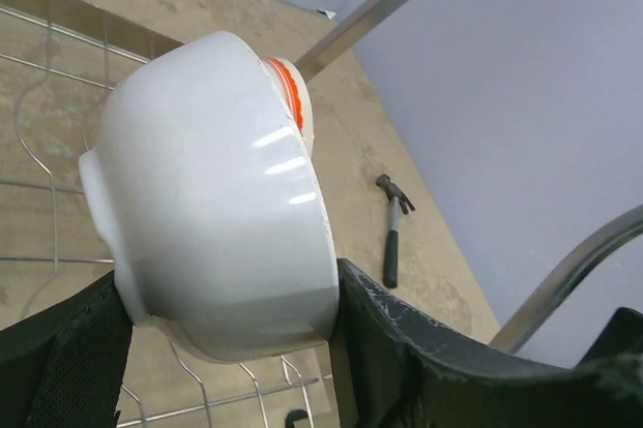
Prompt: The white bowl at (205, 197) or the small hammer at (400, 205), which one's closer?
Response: the white bowl

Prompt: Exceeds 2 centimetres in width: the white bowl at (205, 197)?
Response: yes

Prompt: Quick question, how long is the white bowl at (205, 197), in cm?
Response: 8.4 centimetres

